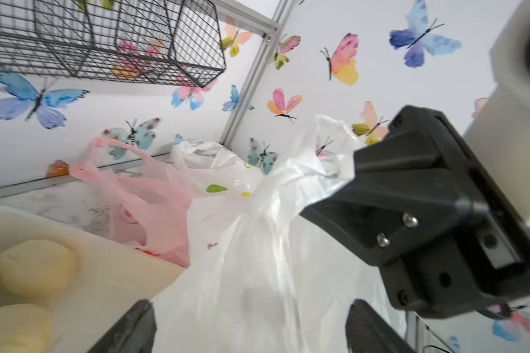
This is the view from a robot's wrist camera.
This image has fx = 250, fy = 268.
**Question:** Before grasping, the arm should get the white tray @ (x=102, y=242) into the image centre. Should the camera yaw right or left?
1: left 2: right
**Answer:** 1

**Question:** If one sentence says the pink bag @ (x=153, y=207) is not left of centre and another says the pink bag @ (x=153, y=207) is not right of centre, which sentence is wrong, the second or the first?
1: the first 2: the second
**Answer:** 1

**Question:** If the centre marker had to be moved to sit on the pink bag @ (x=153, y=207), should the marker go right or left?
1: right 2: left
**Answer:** 2

